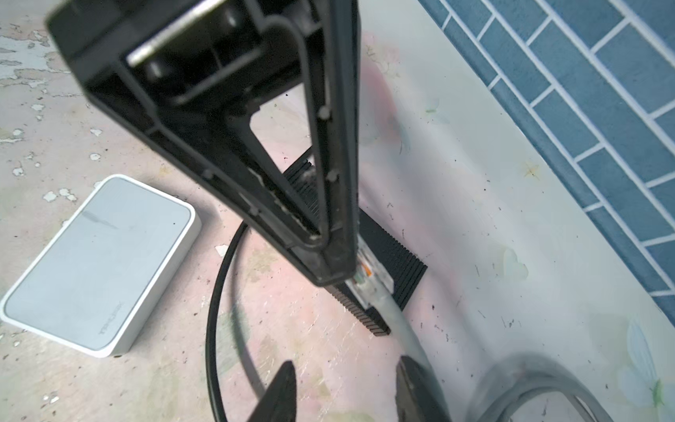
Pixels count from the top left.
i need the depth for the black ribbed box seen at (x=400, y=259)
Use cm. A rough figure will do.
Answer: Roughly 23 cm.
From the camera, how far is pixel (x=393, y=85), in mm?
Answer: That's 348 mm.
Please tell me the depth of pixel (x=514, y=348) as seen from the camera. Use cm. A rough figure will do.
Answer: Somewhere near 25 cm.
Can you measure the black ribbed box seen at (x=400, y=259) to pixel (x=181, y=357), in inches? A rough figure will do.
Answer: Best guess: 7 in.
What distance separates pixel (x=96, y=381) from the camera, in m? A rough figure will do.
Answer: About 0.17 m from the camera.
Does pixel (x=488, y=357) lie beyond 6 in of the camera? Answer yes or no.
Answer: Yes.
